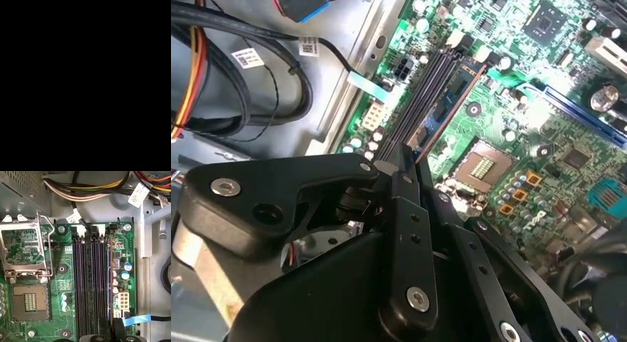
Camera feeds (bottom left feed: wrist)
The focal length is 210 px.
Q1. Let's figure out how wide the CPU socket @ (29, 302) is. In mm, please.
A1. Probably around 40 mm.

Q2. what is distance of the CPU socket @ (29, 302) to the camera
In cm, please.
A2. It's about 23.6 cm away.

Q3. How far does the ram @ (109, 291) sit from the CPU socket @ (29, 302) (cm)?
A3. 9.1 cm or so.

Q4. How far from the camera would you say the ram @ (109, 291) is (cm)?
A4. It's 22.7 cm away.

